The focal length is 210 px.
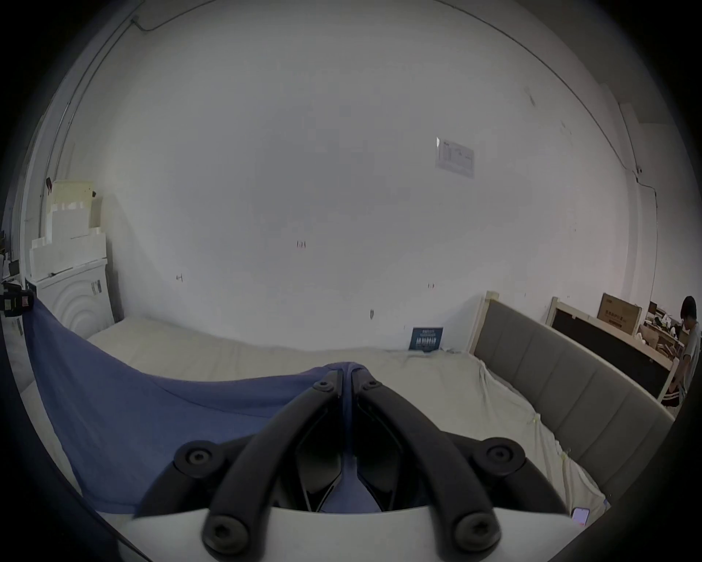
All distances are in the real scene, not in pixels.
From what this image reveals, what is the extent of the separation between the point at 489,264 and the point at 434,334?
1.597 ft

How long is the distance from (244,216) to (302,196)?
267 mm

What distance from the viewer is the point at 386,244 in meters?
0.891

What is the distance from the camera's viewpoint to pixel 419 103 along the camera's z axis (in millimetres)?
738

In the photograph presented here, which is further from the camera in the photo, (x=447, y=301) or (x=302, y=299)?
(x=447, y=301)

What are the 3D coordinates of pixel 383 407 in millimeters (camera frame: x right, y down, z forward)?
(12, 48, 69)

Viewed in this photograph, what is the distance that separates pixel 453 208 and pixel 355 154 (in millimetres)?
514

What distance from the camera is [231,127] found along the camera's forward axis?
26.91 inches

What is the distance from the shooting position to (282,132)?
72.5 centimetres

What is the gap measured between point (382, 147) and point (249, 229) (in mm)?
681

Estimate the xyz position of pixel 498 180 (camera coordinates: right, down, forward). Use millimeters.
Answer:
(798, -547, 863)

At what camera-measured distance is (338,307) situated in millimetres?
935

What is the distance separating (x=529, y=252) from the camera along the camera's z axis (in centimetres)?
98.0

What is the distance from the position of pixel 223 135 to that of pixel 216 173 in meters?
0.192

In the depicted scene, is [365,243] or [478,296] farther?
[478,296]

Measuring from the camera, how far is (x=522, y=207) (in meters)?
0.908

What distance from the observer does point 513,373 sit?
2.081 ft

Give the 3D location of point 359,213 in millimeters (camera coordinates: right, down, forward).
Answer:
(36, -288, 849)

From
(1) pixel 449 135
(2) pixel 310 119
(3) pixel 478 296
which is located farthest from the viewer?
(3) pixel 478 296

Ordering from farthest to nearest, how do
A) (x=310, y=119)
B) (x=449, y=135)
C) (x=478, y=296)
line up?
1. (x=478, y=296)
2. (x=449, y=135)
3. (x=310, y=119)

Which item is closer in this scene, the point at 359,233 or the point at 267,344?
the point at 359,233

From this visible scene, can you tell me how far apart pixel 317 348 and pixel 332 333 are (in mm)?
107

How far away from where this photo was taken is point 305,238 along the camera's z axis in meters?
0.852
